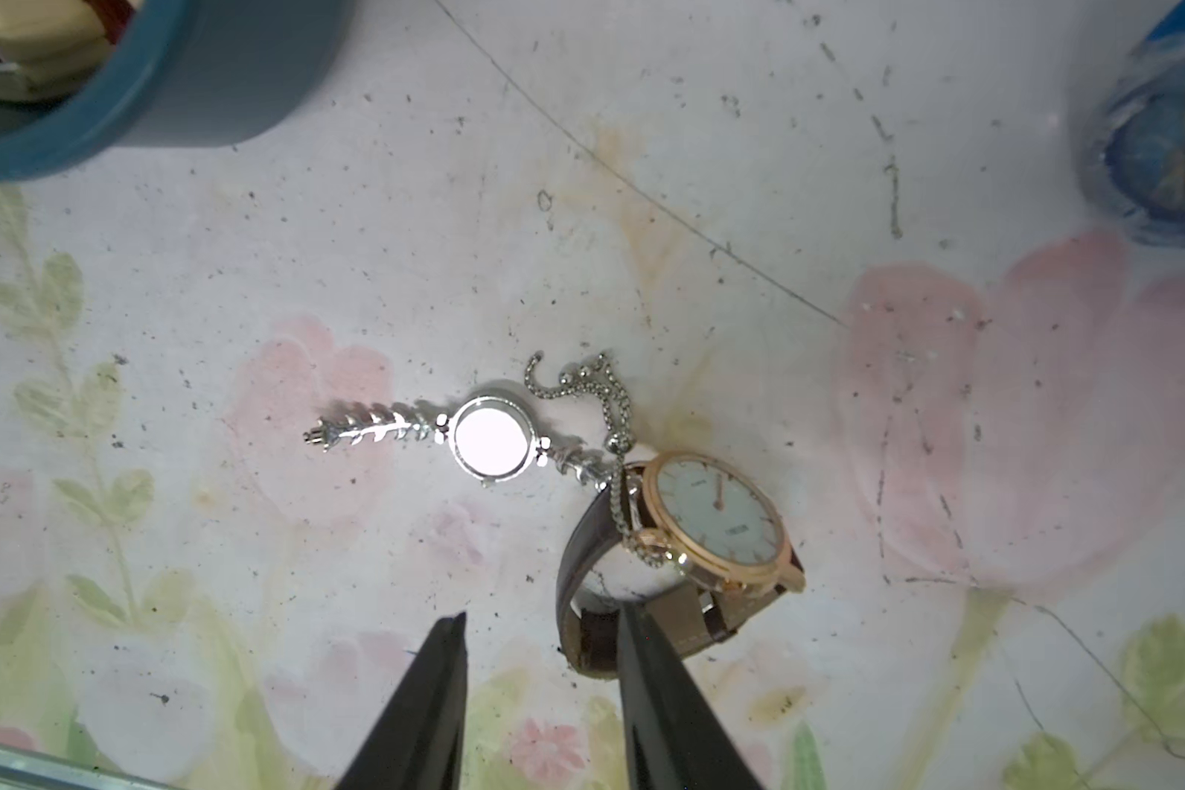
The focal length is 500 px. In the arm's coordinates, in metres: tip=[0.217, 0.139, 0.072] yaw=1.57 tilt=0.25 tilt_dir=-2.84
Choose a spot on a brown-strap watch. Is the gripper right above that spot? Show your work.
Brown-strap watch: at (714, 521)
Where the gripper would land: (555, 485)
Error right in the picture ≈ 0.041 m
Error up in the picture ≈ 0.005 m (measured parallel to the ground, though from here the point appears below the landing spot)
Picture right, in the arm's axes = (cos(yaw), sin(yaw)) = (cos(1.57), sin(1.57)) = (0.001, 1.000)
Picture up, in the arm's axes = (-sin(yaw), cos(yaw)) = (-1.000, 0.001)
Move = error right × picture right + error up × picture up = 0.041 × (0.001, 1.000) + 0.005 × (-1.000, 0.001) = (-0.005, 0.041) m
Target = tip + move = (0.217, 0.139) + (-0.005, 0.041) = (0.212, 0.180) m
Distance to move = √((-0.005)² + 0.041²) = 0.041 m
Lined up (within 0.02 m)? 0.041 ≥ 0.02, so no
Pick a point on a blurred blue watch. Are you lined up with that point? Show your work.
Blurred blue watch: at (493, 438)
Where the gripper would land: (555, 485)
Error right in the picture ≈ -0.018 m
Error up in the picture ≈ 0.016 m
Picture right, in the arm's axes = (cos(yaw), sin(yaw)) = (cos(1.57), sin(1.57)) = (0.001, 1.000)
Picture up, in the arm's axes = (-sin(yaw), cos(yaw)) = (-1.000, 0.001)
Move = error right × picture right + error up × picture up = -0.018 × (0.001, 1.000) + 0.016 × (-1.000, 0.001) = (-0.016, -0.018) m
Target = tip + move = (0.217, 0.139) + (-0.016, -0.018) = (0.201, 0.121) m
Distance to move = √((-0.016)² + (-0.018)²) = 0.024 m
Lined up (within 0.02 m)? 0.024 ≥ 0.02, so no
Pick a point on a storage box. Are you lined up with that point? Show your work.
Storage box: at (231, 54)
Where the gripper would land: (555, 485)
Error right in the picture ≈ -0.057 m
Error up in the picture ≈ 0.100 m
Picture right, in the arm's axes = (cos(yaw), sin(yaw)) = (cos(1.57), sin(1.57)) = (0.001, 1.000)
Picture up, in the arm's axes = (-sin(yaw), cos(yaw)) = (-1.000, 0.001)
Move = error right × picture right + error up × picture up = -0.057 × (0.001, 1.000) + 0.100 × (-1.000, 0.001) = (-0.100, -0.057) m
Target = tip + move = (0.217, 0.139) + (-0.100, -0.057) = (0.117, 0.082) m
Distance to move = √((-0.100)² + (-0.057)²) = 0.115 m
Lined up (within 0.02 m)? 0.115 ≥ 0.02, so no
